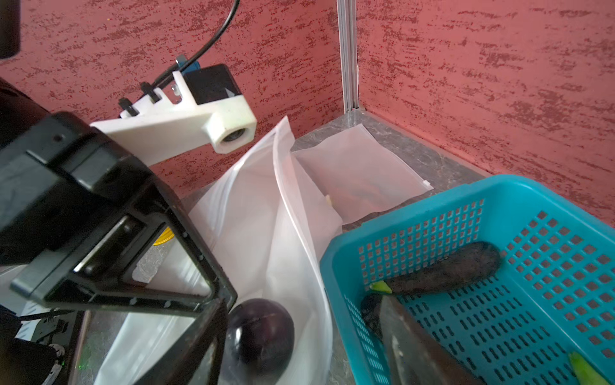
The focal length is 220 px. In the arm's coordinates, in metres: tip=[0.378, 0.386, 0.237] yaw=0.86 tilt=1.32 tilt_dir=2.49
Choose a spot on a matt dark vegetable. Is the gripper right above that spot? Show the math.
Matt dark vegetable: at (449, 270)
Where the gripper would land: below the image
Gap right in the image ≈ 0.145 m
Gap up in the image ≈ 0.100 m
Image right, in the arm's axes = (cos(yaw), sin(yaw)) = (cos(0.86), sin(0.86)) = (0.652, 0.758)
Image up, in the arm's axes = (-sin(yaw), cos(yaw)) = (-0.758, 0.652)
Move = gap right * image right + gap up * image up = 0.145 * (0.652, 0.758) + 0.100 * (-0.758, 0.652) = (0.019, 0.175) m
Goal = tip + move = (0.378, 0.386) + (0.019, 0.175) = (0.397, 0.561) m
Length of the move = sqrt(0.019^2 + 0.175^2) = 0.176 m
Lined up (within 0.02 m)? 0.176 >= 0.02, so no
